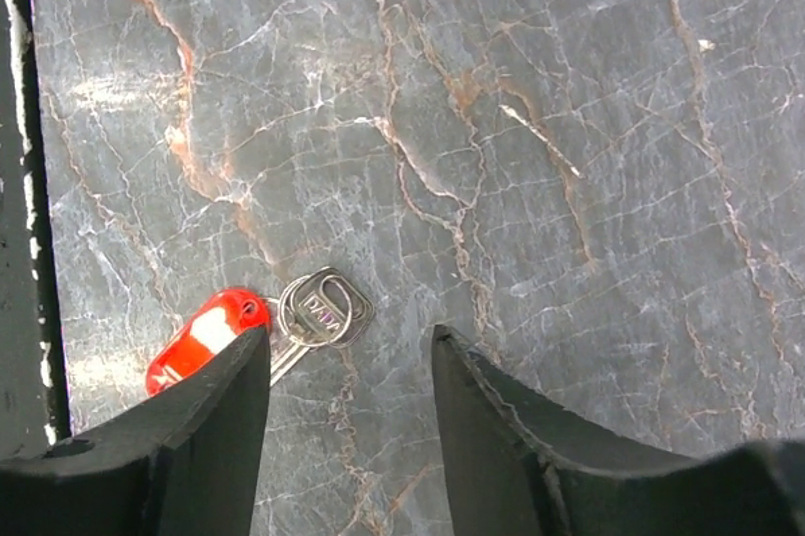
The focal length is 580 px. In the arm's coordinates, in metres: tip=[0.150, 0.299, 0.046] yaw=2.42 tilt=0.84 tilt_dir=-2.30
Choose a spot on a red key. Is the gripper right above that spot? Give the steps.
Red key: pixel (234, 311)
Where the gripper would land: (350, 318)
Error right in the picture ≈ -0.037 m
Error up in the picture ≈ 0.002 m
Picture right, in the arm's axes = (cos(yaw), sin(yaw)) = (cos(2.42), sin(2.42)) = (-0.751, 0.661)
Picture up, in the arm's axes = (-sin(yaw), cos(yaw)) = (-0.661, -0.751)
Move = error right × picture right + error up × picture up = -0.037 × (-0.751, 0.661) + 0.002 × (-0.661, -0.751) = (0.026, -0.026) m
Goal = tip + move = (0.150, 0.299) + (0.026, -0.026) = (0.176, 0.273) m
Length of the move = √(0.026² + (-0.026)²) = 0.037 m
Lined up (within 0.02 m)? 0.037 ≥ 0.02, so no
